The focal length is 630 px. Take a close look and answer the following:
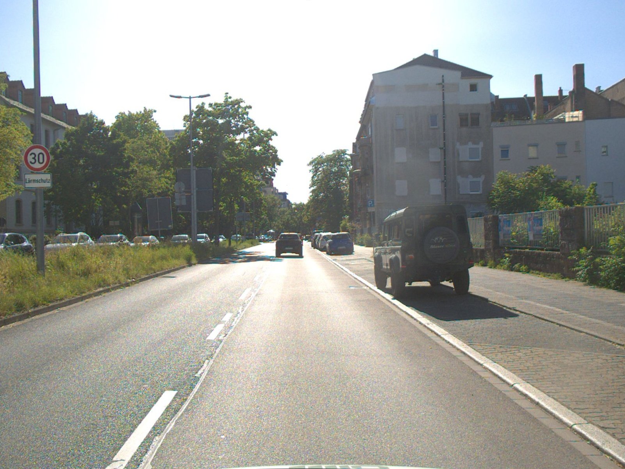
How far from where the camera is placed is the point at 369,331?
9.78m

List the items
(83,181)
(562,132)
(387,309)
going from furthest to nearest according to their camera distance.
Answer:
(562,132) → (83,181) → (387,309)

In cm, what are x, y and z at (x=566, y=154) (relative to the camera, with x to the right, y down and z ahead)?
(2860, -863, 7132)

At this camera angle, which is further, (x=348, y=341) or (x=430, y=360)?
(x=348, y=341)

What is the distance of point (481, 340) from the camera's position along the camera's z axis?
8986 mm

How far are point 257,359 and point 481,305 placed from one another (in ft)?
21.4

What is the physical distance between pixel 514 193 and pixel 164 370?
42970 millimetres

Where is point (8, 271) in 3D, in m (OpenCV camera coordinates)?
(-5.60, 0.64, 11.55)

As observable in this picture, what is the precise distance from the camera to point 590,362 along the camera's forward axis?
7.12 m

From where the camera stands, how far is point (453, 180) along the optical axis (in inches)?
2876

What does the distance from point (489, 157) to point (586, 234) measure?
58468 millimetres

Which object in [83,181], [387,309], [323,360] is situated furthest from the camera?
[83,181]

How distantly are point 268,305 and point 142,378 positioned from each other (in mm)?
6856

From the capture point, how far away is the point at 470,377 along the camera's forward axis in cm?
667

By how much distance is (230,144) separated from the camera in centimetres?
4660

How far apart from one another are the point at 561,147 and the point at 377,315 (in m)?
66.5

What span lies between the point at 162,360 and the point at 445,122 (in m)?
69.1

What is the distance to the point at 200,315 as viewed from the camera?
11739 mm

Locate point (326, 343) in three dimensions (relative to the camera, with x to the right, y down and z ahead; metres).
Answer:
(0.19, 1.45, 8.83)

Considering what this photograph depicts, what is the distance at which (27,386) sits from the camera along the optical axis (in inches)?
249

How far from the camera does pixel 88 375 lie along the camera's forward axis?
6756mm

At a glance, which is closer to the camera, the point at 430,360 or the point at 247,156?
the point at 430,360

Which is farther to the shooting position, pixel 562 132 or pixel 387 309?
pixel 562 132
